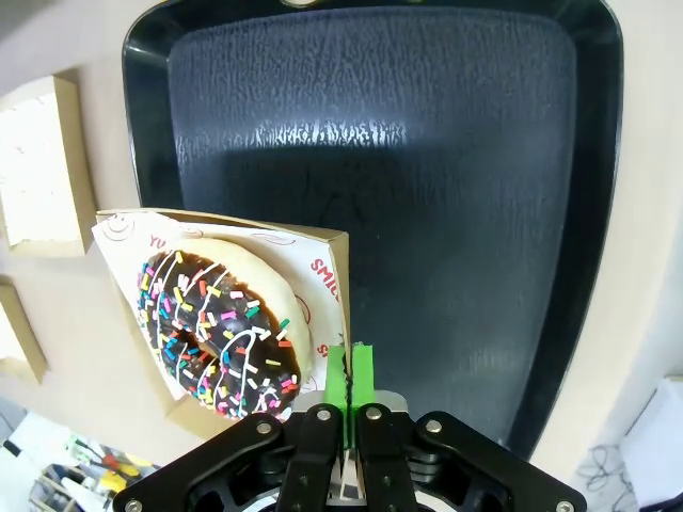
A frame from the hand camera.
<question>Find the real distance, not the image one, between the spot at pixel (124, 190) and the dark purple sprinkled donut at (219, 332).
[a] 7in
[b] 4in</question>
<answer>a</answer>
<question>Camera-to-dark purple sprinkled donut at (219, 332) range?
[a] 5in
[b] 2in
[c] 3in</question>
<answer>a</answer>
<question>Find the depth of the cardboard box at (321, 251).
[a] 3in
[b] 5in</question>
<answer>b</answer>
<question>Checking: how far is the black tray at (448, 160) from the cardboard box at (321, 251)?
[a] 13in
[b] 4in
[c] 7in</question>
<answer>b</answer>
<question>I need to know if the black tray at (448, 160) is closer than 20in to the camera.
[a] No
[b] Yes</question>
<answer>b</answer>
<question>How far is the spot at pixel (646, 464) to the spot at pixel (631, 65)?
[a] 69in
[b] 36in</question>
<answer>a</answer>
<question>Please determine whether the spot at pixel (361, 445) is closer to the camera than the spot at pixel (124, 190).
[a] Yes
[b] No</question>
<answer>a</answer>
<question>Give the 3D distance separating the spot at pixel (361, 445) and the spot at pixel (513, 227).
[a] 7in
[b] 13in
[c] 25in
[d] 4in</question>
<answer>a</answer>
